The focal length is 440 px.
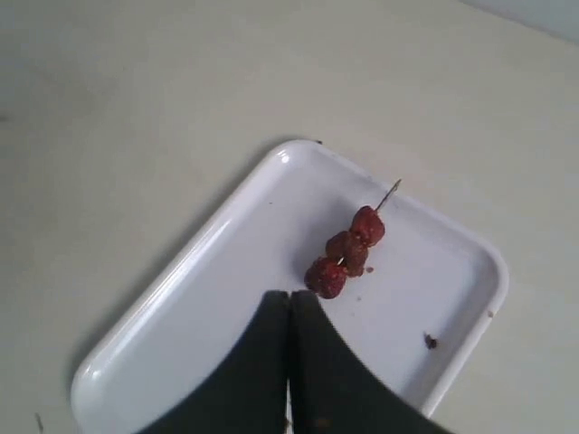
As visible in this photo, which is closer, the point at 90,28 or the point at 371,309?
the point at 371,309

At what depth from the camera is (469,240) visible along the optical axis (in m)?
0.30

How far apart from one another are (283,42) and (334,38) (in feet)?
0.16

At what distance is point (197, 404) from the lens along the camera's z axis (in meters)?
0.07

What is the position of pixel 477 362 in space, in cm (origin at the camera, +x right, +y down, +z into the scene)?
(11.7, 10.1, 27.8)

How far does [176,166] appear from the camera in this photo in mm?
382

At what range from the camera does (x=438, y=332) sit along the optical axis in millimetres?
288

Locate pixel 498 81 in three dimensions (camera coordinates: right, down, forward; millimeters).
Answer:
(173, -97, 370)

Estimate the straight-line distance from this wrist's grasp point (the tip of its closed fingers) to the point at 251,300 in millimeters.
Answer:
202

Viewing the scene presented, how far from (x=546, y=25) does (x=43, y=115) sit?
46.5cm

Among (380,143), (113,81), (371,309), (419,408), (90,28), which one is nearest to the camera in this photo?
(419,408)

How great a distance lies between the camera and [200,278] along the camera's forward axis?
331 millimetres

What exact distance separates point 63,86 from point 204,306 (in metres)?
0.28

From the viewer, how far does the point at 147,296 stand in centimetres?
32.3

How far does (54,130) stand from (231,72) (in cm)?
17.5

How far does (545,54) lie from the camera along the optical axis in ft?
1.24

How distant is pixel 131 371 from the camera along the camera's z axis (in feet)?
1.02

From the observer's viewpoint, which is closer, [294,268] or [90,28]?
[294,268]

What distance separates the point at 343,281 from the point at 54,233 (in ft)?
0.80

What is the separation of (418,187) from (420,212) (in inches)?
0.96

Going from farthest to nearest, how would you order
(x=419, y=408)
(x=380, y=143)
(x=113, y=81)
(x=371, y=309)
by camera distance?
(x=113, y=81) → (x=380, y=143) → (x=371, y=309) → (x=419, y=408)

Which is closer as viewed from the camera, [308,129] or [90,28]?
[308,129]

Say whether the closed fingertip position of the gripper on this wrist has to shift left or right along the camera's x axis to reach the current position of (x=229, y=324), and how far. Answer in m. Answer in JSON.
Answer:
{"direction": "left", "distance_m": 0.040}

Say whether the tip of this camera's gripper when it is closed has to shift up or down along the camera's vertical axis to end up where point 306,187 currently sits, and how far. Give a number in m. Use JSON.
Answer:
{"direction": "up", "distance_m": 0.041}

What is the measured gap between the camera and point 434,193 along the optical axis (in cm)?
33.3

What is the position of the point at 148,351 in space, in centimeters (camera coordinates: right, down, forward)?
(-9.7, 10.6, 31.3)

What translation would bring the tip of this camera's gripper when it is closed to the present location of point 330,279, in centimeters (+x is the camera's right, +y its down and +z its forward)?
(2.8, 2.1, 17.2)
